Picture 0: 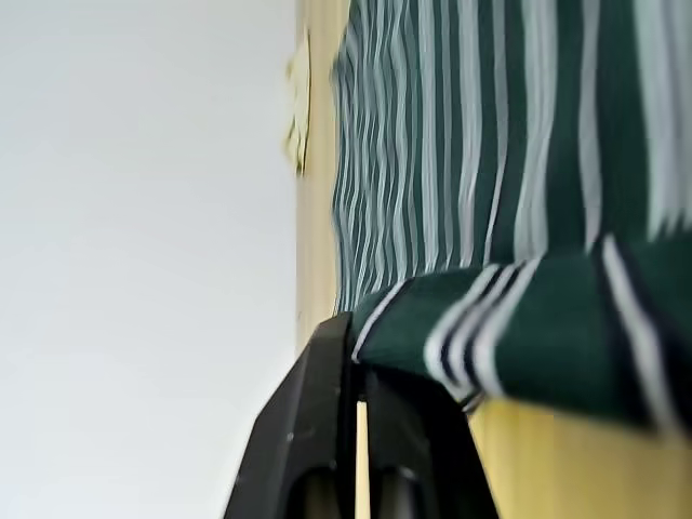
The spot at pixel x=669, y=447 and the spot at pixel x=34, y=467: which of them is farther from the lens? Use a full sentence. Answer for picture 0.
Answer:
For the spot at pixel x=669, y=447 versus the spot at pixel x=34, y=467, the deeper object is the spot at pixel x=34, y=467.
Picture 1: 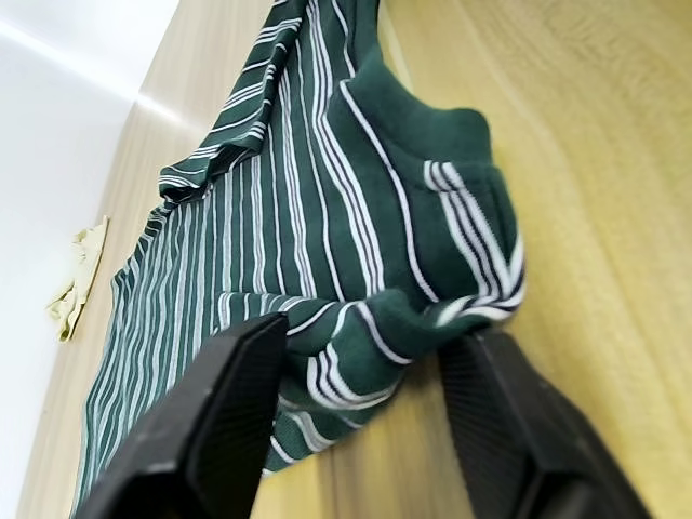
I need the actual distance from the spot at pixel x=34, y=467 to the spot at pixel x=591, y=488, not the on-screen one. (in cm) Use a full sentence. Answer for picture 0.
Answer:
A straight line from the spot at pixel x=34, y=467 to the spot at pixel x=591, y=488 would be 75.7 cm long.
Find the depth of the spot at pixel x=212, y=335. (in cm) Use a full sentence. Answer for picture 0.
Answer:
Along the camera's viewing axis, the spot at pixel x=212, y=335 is 63.6 cm out.
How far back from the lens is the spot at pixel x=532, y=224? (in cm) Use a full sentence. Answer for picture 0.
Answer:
In camera coordinates, the spot at pixel x=532, y=224 has a depth of 9.9 cm.
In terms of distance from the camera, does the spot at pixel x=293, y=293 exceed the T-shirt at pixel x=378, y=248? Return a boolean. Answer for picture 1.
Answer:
true
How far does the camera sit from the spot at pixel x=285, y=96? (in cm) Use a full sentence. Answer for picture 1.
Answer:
The camera is separated from the spot at pixel x=285, y=96 by 20.0 cm.
